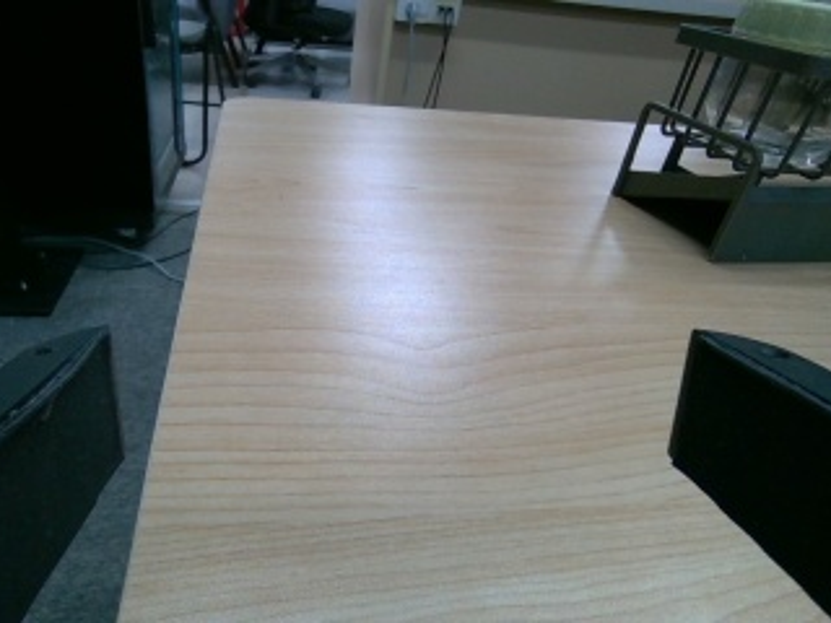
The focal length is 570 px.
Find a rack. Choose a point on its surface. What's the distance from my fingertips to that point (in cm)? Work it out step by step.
Where the fingertips would meet: at (391, 349), depth ~ 11.4 cm
Rack: at (772, 211), depth ~ 28.6 cm
Ahead = object depth - fingertip depth = 28.6 - 11.4 = 17.2 cm
Right of the fingertips ~ 21.0 cm
Down from the fingertips ~ -5.9 cm
Straight-line distance = sqrt(ahead**2 + right**2 + down**2) = sqrt(17.2**2 + 21.0**2 + (-5.9)**2) = 27.8 cm
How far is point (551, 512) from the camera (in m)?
0.159
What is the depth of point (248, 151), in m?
0.378
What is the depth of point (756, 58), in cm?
26.9
